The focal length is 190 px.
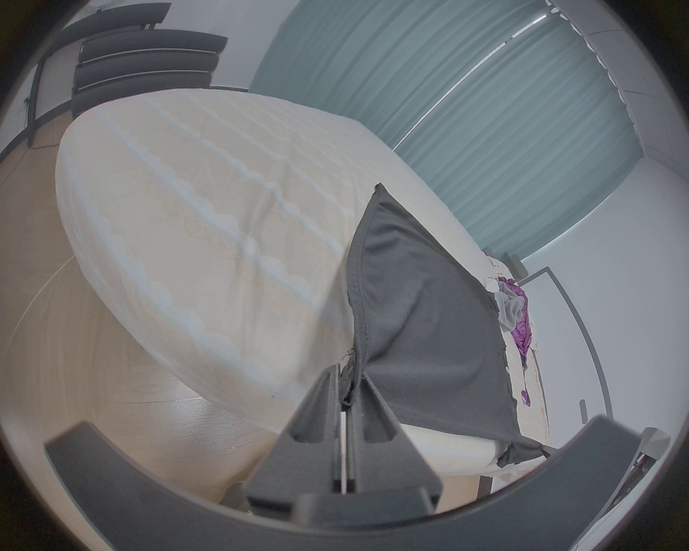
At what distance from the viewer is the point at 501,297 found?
572mm

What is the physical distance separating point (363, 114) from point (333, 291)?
1.730 meters

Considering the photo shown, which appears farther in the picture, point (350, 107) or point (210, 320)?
point (350, 107)

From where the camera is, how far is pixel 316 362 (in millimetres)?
134

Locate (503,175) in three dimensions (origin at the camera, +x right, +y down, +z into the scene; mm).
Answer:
(1347, -843, 1151)

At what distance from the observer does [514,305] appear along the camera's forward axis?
0.542 m

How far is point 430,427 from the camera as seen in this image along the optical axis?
0.511 feet

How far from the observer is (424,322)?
240 mm

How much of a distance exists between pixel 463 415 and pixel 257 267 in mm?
309

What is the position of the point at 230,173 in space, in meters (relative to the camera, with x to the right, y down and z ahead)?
(-0.123, -0.111, 0.168)

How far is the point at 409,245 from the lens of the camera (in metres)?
0.331

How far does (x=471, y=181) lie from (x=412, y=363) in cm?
175.0

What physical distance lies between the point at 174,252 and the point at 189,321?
52mm

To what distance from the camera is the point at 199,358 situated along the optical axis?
102 millimetres

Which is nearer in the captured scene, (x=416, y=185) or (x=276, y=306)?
(x=276, y=306)

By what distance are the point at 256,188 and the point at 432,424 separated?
0.324 metres

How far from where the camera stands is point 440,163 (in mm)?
1299

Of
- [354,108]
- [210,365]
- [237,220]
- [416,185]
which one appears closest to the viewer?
[210,365]

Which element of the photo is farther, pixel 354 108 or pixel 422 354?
pixel 354 108

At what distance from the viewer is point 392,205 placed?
366mm

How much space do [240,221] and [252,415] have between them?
6.47 inches

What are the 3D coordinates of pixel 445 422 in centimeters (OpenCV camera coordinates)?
(12.1, 17.5, 16.7)

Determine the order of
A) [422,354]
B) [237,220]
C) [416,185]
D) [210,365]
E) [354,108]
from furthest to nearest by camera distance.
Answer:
[354,108] → [416,185] → [422,354] → [237,220] → [210,365]
